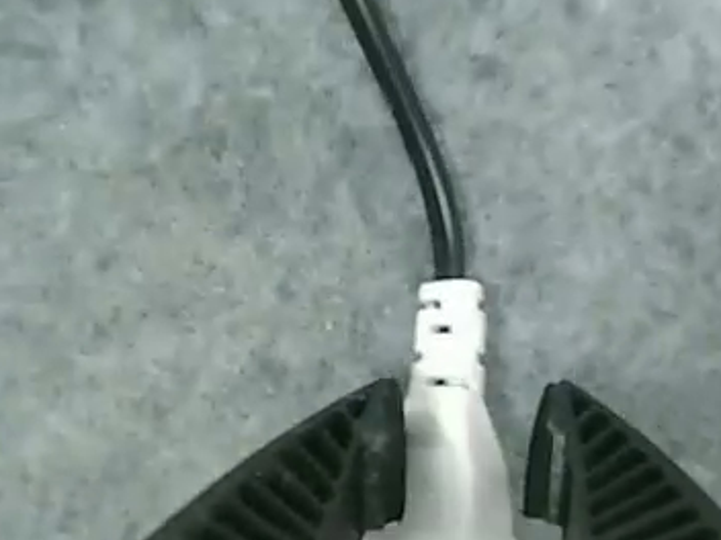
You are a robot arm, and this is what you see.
Input: How distant is pixel (23, 324) from pixel (195, 99)? In centimetres, please.
Output: About 3.7 cm.
Input: Between the white plug located at (455, 479) and pixel (375, 471), how far is it? In centimetres, please.
Output: About 1.1 cm.
Input: How far away does the white plug located at (455, 479) sit from the point where this was shot? In centimetres, please.
Output: About 11.6 cm.
Input: Roughly how far is pixel (236, 410) from pixel (17, 203) in the actual scene? In centimetres, please.
Output: About 3.9 cm.
Input: please estimate depth for pixel (17, 203)
In centimetres, please.
Output: About 12.6 cm.
Input: Estimate the distance between the camera and pixel (441, 502). In centimetres, please.
Output: About 11.7 cm.
